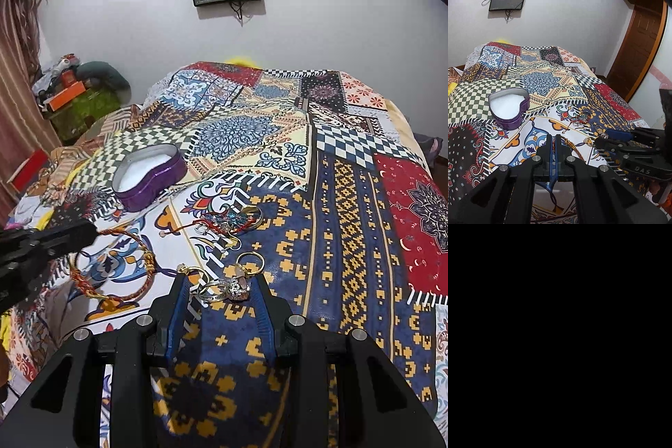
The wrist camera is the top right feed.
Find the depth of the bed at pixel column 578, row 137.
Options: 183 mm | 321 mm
183 mm
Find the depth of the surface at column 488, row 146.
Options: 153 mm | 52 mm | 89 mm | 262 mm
153 mm
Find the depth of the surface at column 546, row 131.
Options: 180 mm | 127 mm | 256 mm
180 mm
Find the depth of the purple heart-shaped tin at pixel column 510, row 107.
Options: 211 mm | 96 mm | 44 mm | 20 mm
211 mm
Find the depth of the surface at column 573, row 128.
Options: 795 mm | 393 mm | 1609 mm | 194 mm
194 mm
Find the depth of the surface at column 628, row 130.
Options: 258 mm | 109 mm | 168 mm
168 mm
